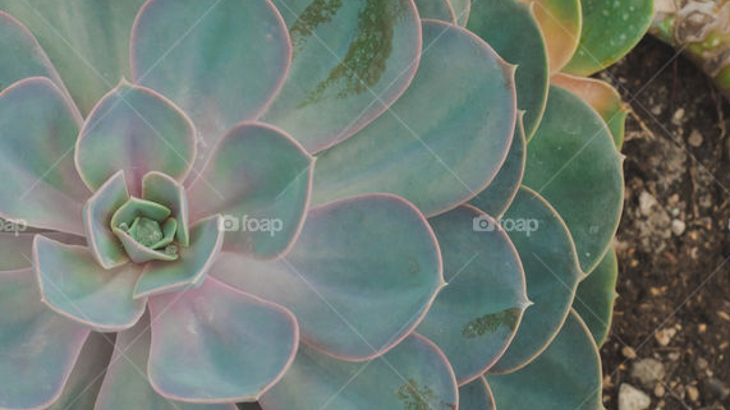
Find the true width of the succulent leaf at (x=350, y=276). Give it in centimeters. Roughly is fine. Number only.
4
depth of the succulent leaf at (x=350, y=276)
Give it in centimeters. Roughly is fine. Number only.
40
